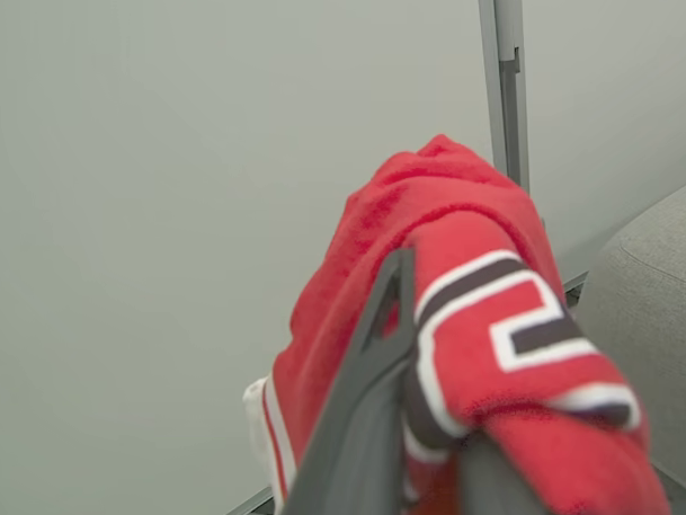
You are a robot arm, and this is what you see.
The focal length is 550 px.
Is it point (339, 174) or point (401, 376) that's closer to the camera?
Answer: point (401, 376)
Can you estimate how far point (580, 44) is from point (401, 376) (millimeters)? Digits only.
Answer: 811
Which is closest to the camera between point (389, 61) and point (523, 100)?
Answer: point (389, 61)
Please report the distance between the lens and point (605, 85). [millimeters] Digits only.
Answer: 795
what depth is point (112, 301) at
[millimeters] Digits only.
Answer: 555
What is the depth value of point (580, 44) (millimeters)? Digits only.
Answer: 741
